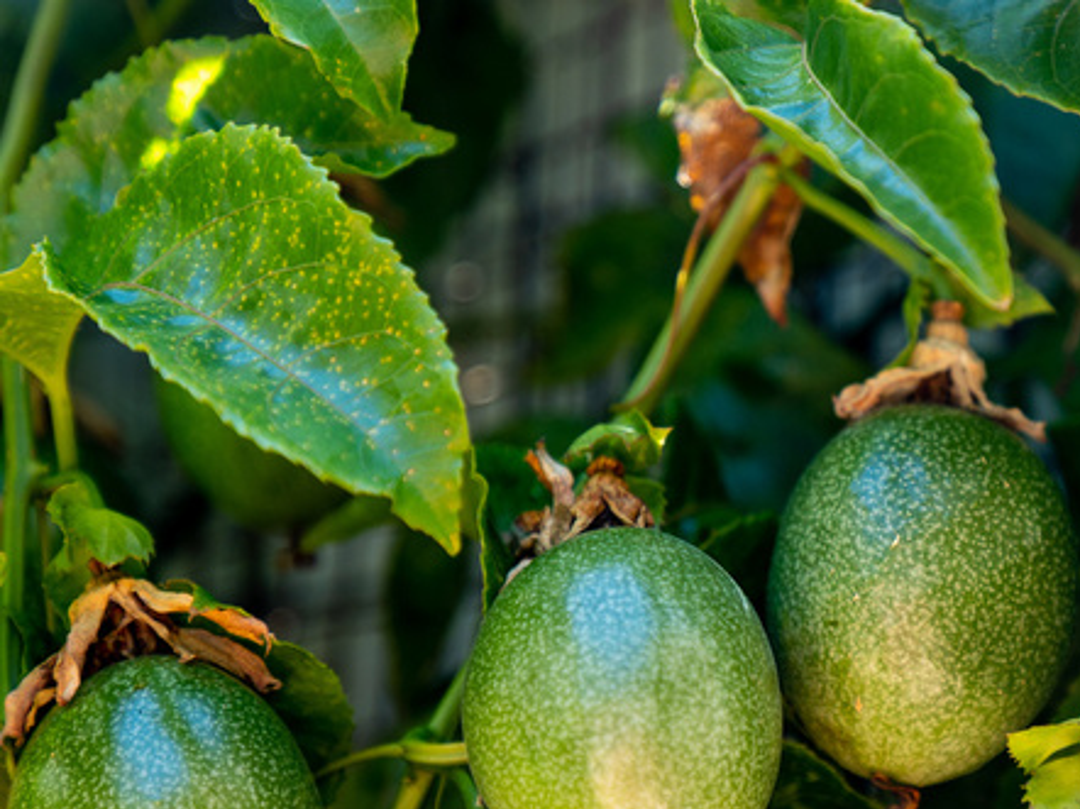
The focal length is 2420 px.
What does the green passion fruit located at (919, 592) measure across (cm)? Number only.

5.0

Who is nearer to the camera, the dried calyx located at (937, 377) or the green leaf located at (282, 318)?

green leaf

The dried calyx located at (937, 377) — real length (cm)? Number only.

3.8

